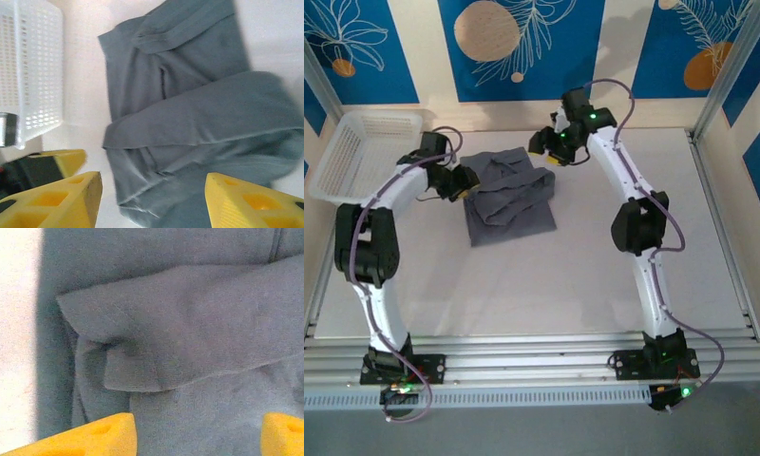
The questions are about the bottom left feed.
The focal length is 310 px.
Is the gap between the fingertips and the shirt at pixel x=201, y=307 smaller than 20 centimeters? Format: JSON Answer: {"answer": true}
